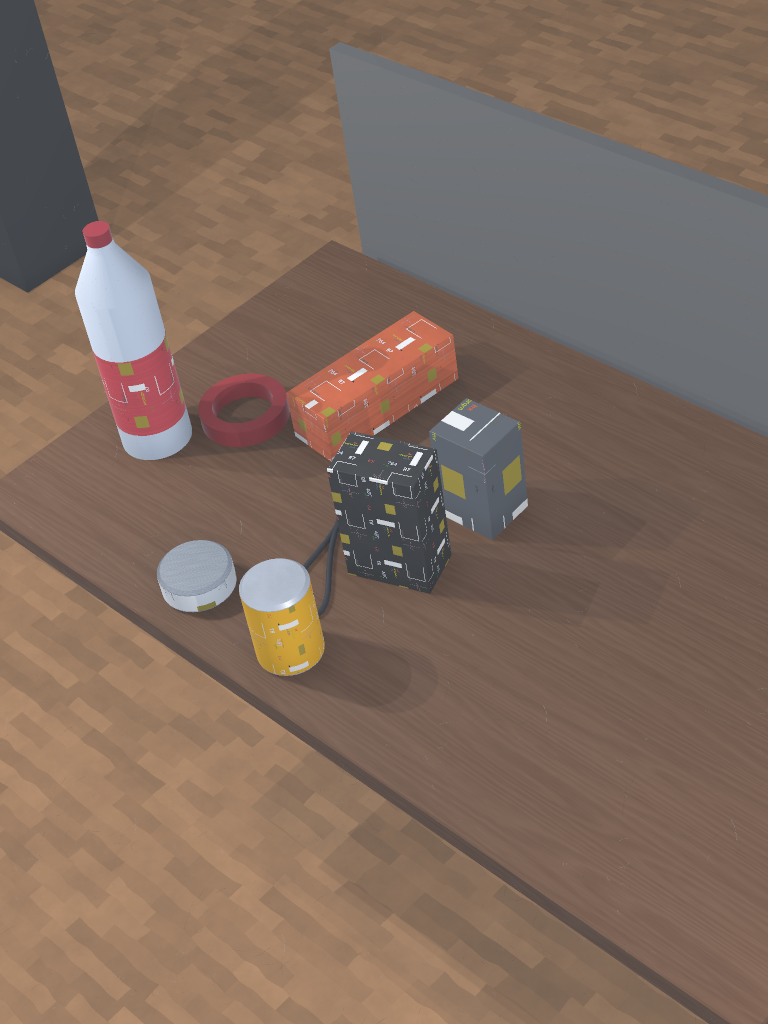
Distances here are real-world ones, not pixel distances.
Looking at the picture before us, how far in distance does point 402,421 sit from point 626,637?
441mm

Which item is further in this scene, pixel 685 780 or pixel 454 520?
pixel 454 520

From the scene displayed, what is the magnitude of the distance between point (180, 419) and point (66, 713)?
751mm

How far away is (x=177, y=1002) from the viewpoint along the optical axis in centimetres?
220.6

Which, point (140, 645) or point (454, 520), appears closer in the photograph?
point (454, 520)

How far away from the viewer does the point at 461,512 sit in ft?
6.139

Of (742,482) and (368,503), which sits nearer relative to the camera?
(368,503)

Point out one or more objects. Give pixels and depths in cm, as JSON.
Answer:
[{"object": "can", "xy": [196, 576], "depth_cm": 183.3}, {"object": "bottle", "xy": [131, 348], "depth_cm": 191.5}]

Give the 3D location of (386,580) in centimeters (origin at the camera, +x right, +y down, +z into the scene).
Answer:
(0.3, 7.5, 183.3)

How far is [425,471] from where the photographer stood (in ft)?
5.666

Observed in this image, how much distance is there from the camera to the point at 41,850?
2.409 m

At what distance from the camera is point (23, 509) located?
2.000 m

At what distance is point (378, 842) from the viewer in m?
2.346

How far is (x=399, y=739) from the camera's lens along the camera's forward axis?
1682mm

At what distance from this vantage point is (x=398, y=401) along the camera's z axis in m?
2.014

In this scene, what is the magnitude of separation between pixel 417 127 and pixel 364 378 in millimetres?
378

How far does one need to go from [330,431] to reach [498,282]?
1.304ft

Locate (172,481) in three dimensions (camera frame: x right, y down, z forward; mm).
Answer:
(-254, -37, 2002)
